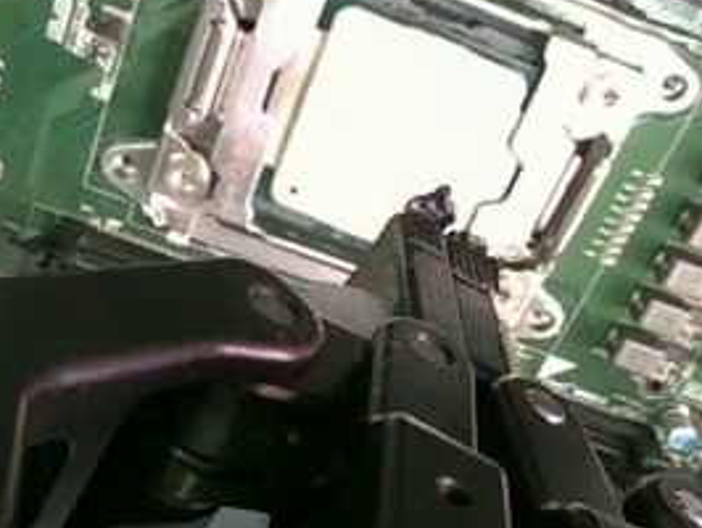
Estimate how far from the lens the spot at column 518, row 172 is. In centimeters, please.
21 centimeters

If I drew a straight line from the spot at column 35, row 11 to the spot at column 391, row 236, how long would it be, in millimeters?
89 millimeters

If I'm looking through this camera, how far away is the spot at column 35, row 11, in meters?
0.20 meters

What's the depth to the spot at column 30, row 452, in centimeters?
9 centimeters

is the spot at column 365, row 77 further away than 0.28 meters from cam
nope

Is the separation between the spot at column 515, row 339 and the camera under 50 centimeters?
yep

